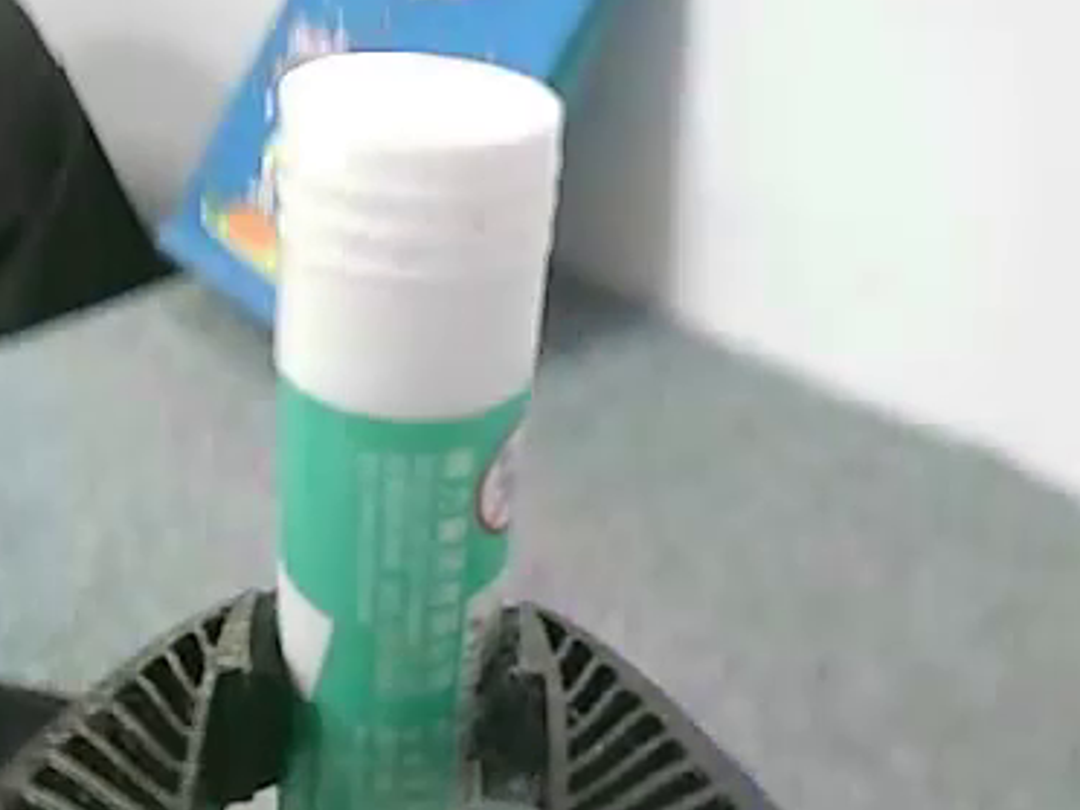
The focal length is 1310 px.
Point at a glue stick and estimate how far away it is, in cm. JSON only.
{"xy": [422, 161], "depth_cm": 9.6}
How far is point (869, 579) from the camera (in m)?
0.463
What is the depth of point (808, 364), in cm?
58.6
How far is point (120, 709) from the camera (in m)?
0.107
